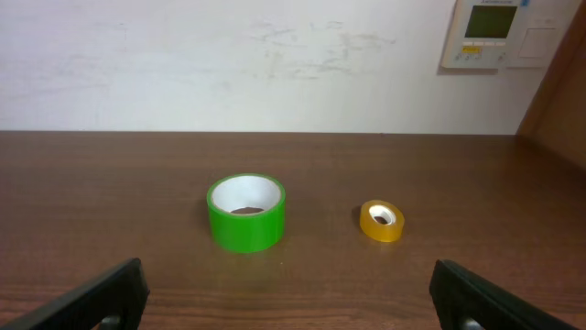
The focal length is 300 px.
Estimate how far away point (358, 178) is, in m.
0.479
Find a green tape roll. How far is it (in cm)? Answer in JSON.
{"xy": [244, 233], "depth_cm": 31.7}
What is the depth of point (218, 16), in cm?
52.8
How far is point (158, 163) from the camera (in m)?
0.504
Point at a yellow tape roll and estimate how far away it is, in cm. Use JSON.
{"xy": [383, 232], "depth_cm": 35.0}
